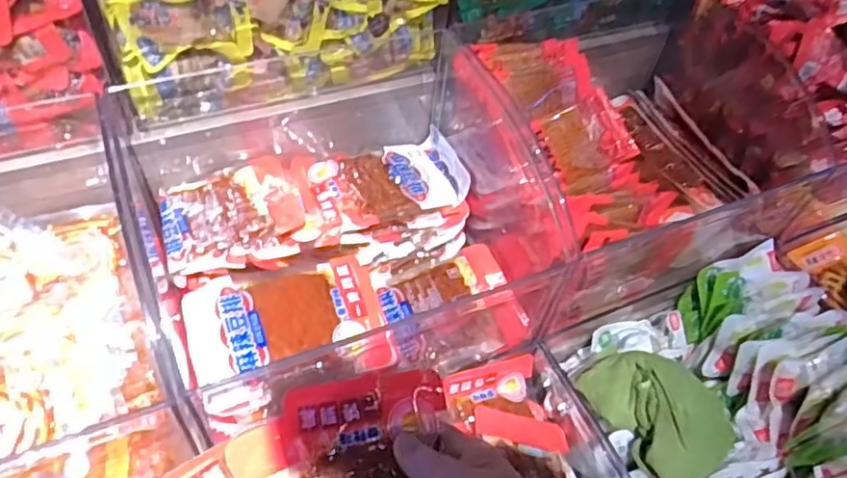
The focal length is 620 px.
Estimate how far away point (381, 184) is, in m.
0.600
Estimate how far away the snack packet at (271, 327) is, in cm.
47.9
